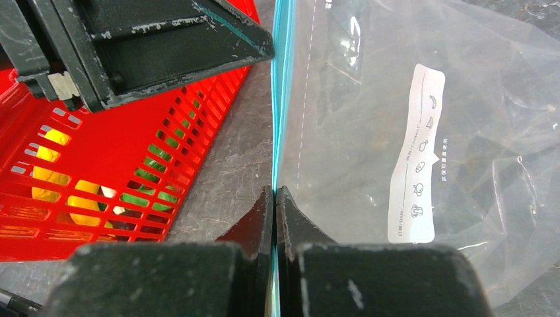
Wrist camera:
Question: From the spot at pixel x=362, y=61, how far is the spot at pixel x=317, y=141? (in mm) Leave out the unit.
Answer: 136

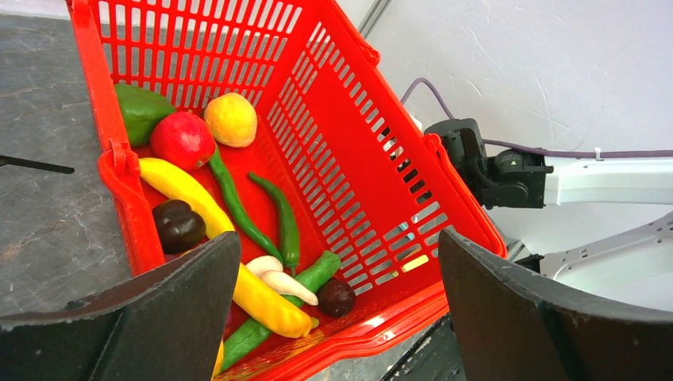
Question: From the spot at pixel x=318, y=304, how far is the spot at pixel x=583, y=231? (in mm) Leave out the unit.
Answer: 667

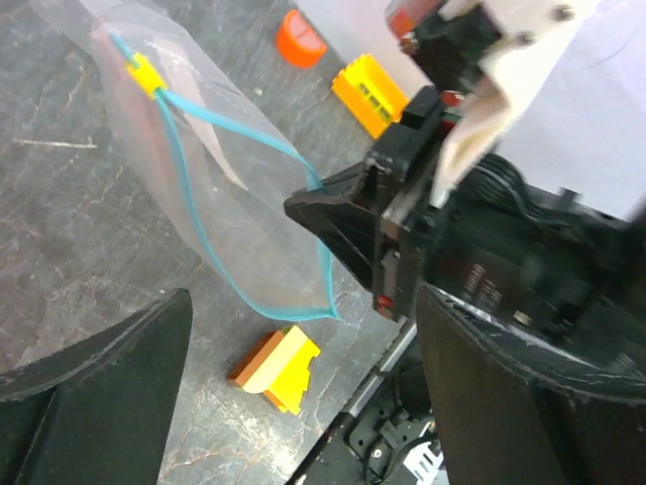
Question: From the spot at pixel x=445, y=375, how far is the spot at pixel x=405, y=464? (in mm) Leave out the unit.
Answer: 424

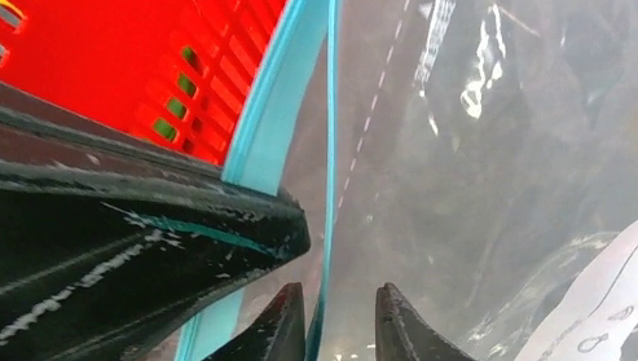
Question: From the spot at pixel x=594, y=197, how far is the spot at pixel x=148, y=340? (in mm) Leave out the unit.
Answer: 272

